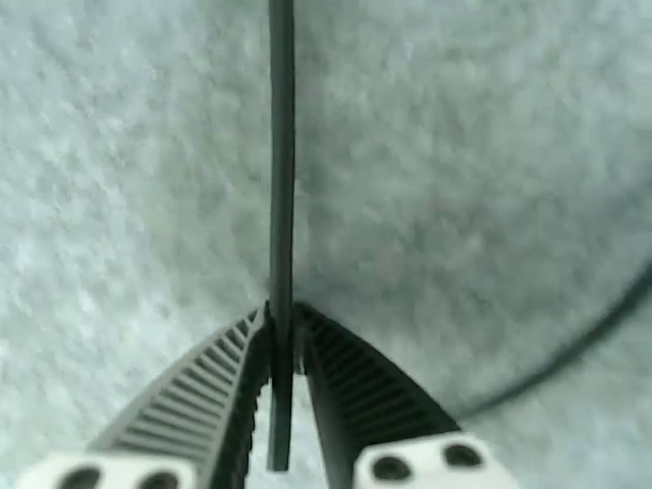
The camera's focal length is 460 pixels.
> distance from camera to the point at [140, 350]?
roughly 13.3 centimetres
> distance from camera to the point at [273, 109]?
roughly 10.6 centimetres
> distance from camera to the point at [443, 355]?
roughly 11.8 centimetres
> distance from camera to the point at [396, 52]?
roughly 10.2 centimetres
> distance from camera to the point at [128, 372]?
roughly 13.5 centimetres
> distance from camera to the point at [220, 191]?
roughly 11.7 centimetres
